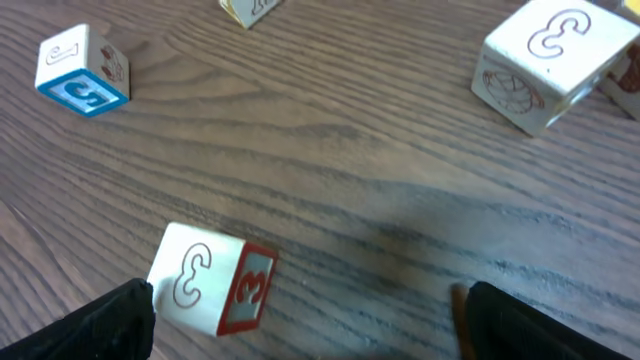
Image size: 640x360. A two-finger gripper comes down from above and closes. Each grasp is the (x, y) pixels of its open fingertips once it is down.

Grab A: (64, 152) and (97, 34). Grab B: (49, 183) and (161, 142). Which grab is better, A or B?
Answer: A

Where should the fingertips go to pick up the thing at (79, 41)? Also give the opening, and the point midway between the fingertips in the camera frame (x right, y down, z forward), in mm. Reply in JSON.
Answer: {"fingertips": [[49, 118], [150, 71]], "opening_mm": 67, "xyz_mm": [-120, -46, 178]}

